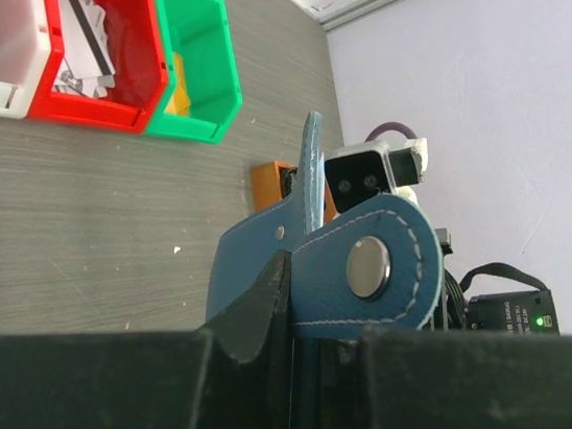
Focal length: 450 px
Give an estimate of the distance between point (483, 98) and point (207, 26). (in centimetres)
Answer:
Roughly 56.7 centimetres
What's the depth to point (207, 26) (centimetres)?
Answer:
Roughly 57.7 centimetres
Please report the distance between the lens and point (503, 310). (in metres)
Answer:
Roughly 0.286 metres
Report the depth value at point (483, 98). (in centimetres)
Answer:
Roughly 86.1 centimetres
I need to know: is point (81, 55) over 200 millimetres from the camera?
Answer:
Yes
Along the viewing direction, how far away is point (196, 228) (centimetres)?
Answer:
Roughly 56.8 centimetres
